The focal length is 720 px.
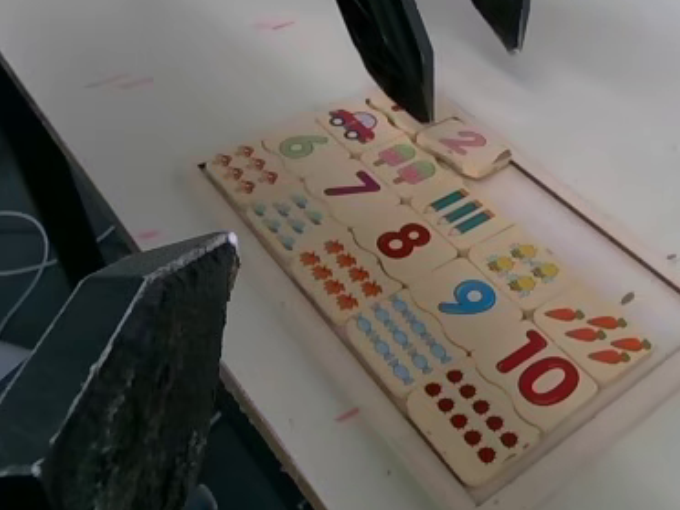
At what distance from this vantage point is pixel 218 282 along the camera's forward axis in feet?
0.324

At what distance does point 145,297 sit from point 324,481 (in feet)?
0.488

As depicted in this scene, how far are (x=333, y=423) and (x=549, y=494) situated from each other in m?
0.067

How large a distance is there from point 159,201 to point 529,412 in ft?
0.550

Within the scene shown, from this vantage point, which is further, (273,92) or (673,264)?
(273,92)

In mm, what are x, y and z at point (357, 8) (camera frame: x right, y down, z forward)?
(7, -98, 280)

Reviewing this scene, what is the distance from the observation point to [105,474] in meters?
0.066

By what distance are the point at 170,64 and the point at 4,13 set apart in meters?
0.120

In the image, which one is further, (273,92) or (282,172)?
(273,92)

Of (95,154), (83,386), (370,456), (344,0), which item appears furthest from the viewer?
(95,154)

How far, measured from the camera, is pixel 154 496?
0.247 ft

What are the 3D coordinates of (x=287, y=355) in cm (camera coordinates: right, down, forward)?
(-1.7, 3.3, 24.1)

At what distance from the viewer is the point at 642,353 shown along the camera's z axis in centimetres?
22.9

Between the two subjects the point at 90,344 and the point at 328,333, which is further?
the point at 328,333

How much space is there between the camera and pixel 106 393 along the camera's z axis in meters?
0.067

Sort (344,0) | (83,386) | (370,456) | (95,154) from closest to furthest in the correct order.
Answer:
1. (83,386)
2. (370,456)
3. (344,0)
4. (95,154)

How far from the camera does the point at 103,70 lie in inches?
14.54

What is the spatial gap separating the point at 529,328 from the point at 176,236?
137 mm

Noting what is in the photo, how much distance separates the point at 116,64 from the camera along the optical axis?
14.63 inches

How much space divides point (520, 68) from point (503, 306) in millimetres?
163

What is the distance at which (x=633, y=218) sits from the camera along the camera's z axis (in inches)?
10.93

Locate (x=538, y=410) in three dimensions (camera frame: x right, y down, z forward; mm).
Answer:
(61, 48, 217)

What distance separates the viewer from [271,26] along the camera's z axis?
1.288ft
